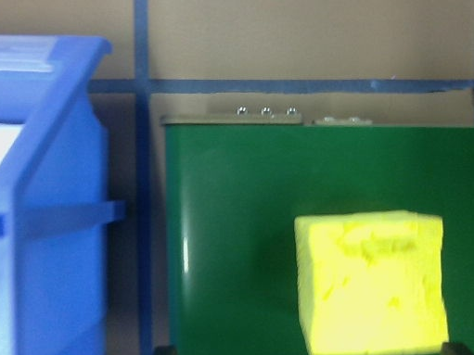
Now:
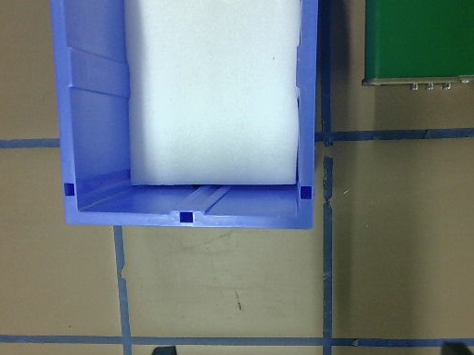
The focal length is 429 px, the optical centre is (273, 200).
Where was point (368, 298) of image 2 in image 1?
out of view
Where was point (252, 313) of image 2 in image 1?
out of view
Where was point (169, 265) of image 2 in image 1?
out of view
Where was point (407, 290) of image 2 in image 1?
out of view
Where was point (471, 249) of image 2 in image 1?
out of view
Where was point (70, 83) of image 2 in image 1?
out of view
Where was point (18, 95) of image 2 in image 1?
out of view
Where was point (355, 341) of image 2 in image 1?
out of view
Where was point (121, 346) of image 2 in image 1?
out of view
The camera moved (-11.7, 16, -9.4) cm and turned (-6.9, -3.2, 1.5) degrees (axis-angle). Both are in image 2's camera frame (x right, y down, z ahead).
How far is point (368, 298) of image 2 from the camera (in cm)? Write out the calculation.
Match in image 1: out of view, so can't triangulate
Depth ~ 49.3 cm
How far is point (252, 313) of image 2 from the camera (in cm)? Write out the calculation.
Match in image 1: out of view, so can't triangulate
Depth ~ 50.7 cm
